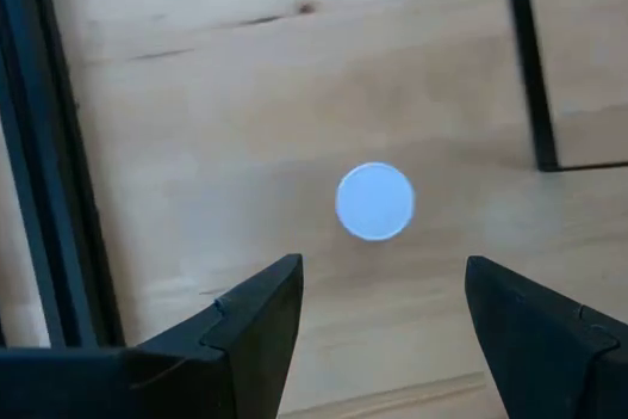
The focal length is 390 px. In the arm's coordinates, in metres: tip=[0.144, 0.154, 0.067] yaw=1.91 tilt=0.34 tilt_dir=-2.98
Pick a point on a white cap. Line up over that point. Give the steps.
White cap: pixel (375, 193)
Spot straight below the gripper: (366, 243)
Error right in the image ≈ -0.001 m
Error up in the image ≈ 0.023 m
Image right, in the arm's axes = (cos(yaw), sin(yaw)) = (cos(1.91), sin(1.91)) = (-0.333, 0.943)
Image up, in the arm's axes = (-sin(yaw), cos(yaw)) = (-0.943, -0.333)
Move = error right × image right + error up × image up = -0.001 × (-0.333, 0.943) + 0.023 × (-0.943, -0.333) = (-0.021, -0.009) m
Goal = tip + move = (0.144, 0.154) + (-0.021, -0.009) = (0.123, 0.145) m
Distance to move = √((-0.021)² + (-0.009)²) = 0.023 m
Lined up before moving (within 0.02 m)? 0.023 ≥ 0.02, so no
